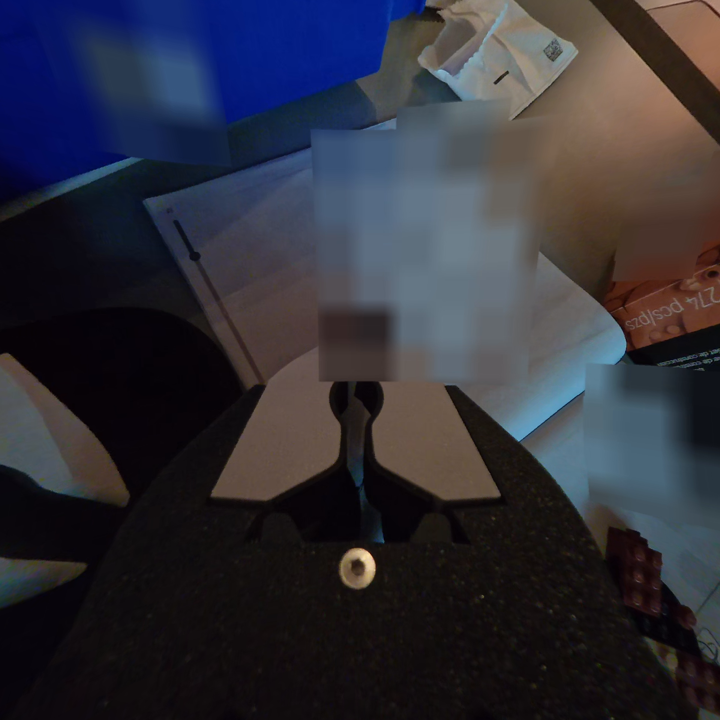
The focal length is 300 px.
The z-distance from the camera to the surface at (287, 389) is 9 cm.
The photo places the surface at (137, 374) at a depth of 12 cm.
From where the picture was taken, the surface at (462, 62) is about 18 cm away.
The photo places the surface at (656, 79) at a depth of 24 cm.
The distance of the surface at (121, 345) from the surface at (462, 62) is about 24 cm.
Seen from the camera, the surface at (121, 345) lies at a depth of 12 cm.
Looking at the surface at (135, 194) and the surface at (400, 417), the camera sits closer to the surface at (400, 417).
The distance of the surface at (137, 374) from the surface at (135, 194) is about 10 cm.
